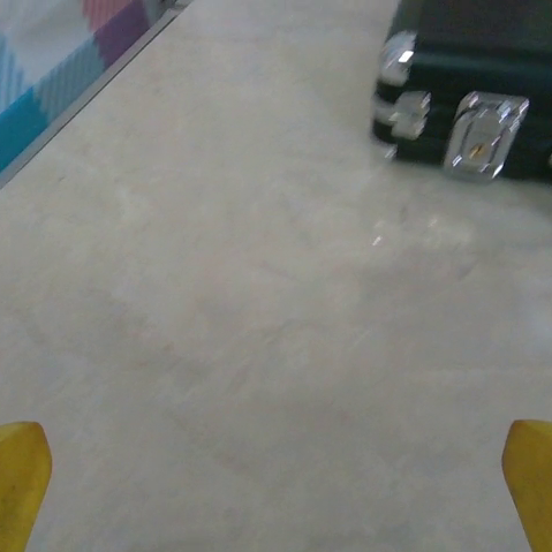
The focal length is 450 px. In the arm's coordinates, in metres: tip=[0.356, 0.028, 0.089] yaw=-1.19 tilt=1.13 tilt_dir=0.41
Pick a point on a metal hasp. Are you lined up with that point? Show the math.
Metal hasp: at (489, 119)
Going straight down, the gripper lands at: (285, 519)
Gap right in the picture: about 0.095 m
Gap up in the picture: about 0.146 m
Picture right, in the arm's axes = (cos(yaw), sin(yaw)) = (cos(-1.19), sin(-1.19)) = (0.372, -0.928)
Picture up, in the arm's axes = (-sin(yaw), cos(yaw)) = (0.928, 0.372)
Move = gap right * picture right + gap up * picture up = 0.095 * (0.372, -0.928) + 0.146 * (0.928, 0.372) = (0.171, -0.034) m
Target = tip + move = (0.356, 0.028) + (0.171, -0.034) = (0.527, -0.006) m
Distance to move = sqrt(0.171^2 + (-0.034)^2) = 0.174 m
Lined up (within 0.02 m)? 0.174 >= 0.02, so no
